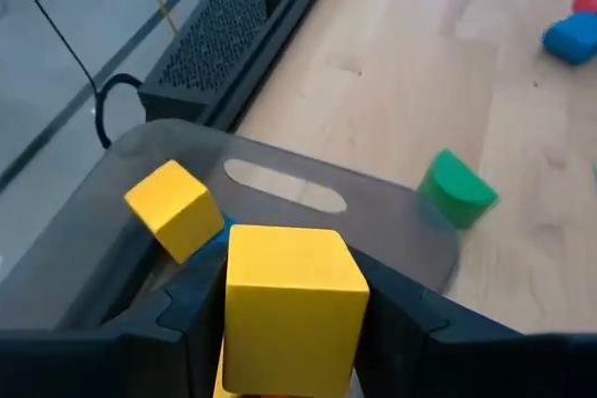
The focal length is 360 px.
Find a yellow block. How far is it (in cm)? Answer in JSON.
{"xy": [170, 200], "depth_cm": 15.4}
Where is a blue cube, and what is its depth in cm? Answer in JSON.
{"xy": [571, 34], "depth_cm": 25.1}
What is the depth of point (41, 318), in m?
0.15
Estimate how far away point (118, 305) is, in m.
0.19
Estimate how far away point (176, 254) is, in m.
0.16
